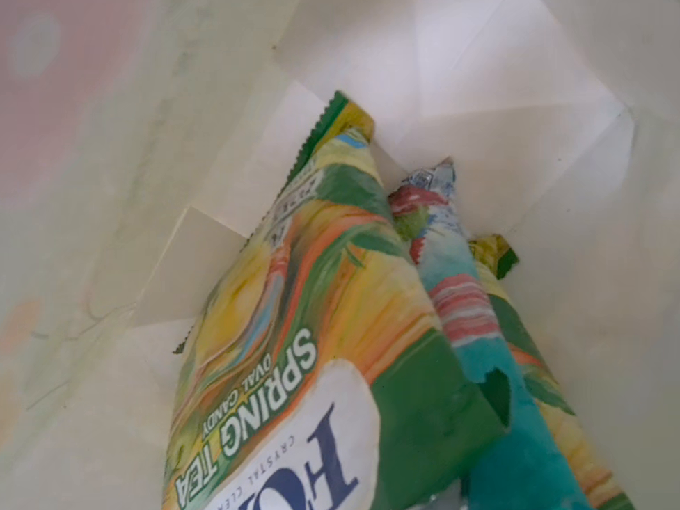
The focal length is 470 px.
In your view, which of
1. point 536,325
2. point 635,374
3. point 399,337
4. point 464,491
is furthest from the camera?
point 536,325

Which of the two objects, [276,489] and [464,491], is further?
[276,489]

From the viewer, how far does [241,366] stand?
14.2cm

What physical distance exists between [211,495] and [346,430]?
47mm

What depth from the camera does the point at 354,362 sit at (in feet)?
0.353

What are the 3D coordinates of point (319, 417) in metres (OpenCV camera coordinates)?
(-0.005, 0.036, 0.107)

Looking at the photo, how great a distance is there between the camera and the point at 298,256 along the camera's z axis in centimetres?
14.5

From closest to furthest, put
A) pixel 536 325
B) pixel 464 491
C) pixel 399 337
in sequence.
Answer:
1. pixel 464 491
2. pixel 399 337
3. pixel 536 325

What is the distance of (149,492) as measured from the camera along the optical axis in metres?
0.183

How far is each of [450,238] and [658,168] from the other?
0.079 meters

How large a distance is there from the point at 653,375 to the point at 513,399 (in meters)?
0.079

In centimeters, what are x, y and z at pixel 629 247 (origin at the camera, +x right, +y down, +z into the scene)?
(10.0, -0.2, 15.4)

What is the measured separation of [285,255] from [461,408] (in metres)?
0.081

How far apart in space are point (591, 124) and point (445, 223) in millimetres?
75

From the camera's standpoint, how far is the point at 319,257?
0.137 metres

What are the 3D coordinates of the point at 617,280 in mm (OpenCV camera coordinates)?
(96, 8, 154)

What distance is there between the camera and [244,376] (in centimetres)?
13.9

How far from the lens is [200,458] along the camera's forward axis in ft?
0.436

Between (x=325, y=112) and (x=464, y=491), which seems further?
(x=325, y=112)

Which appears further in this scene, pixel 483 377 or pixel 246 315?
pixel 246 315

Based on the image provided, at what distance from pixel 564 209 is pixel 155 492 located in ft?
0.621

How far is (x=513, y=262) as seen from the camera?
0.183 meters

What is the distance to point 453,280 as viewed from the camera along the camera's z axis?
0.124m
